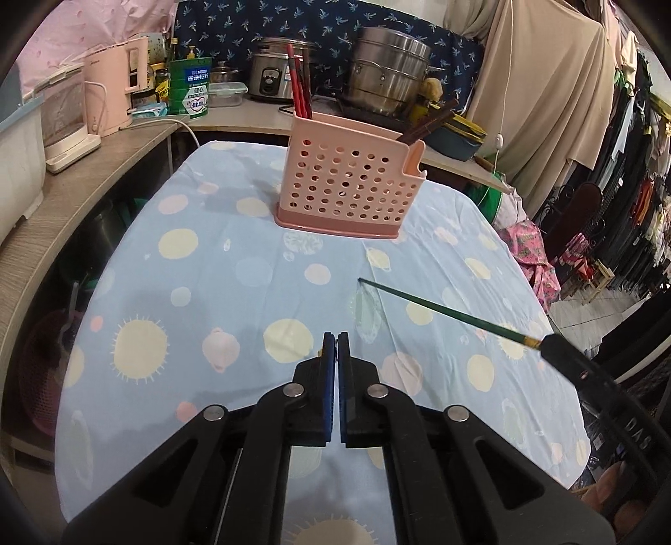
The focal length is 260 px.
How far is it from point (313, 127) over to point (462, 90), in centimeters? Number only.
109.8
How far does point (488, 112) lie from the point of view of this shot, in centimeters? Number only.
88.7
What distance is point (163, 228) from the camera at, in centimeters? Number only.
27.6
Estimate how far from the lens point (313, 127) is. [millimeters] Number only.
244
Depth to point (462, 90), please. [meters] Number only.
0.860
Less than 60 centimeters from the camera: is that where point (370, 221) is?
Yes
